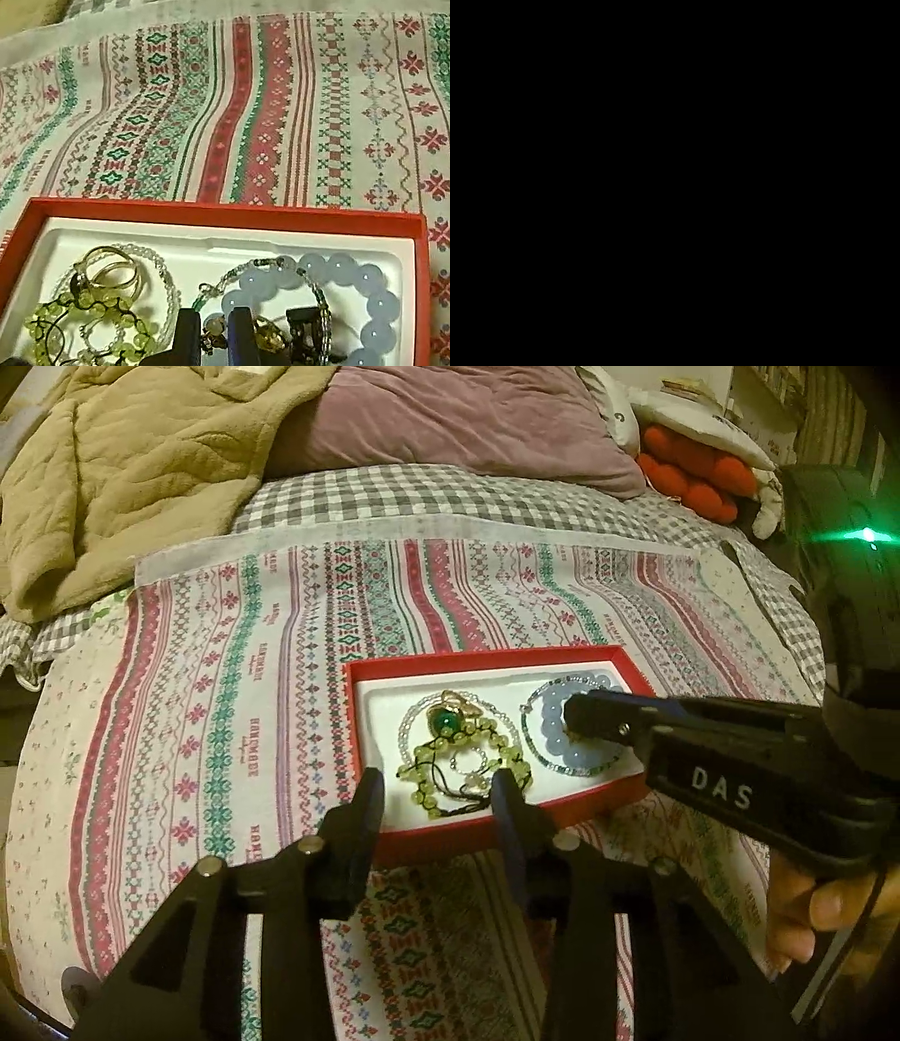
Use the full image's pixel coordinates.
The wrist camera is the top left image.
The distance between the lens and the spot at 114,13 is 337 millimeters.
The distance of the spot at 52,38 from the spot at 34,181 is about 158 millimeters.
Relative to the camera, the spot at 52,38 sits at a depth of 350 millimeters.
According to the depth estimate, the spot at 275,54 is 300 millimeters from the camera.
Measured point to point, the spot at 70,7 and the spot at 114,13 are 93 millimeters apart.
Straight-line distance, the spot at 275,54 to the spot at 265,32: 19 millimeters.
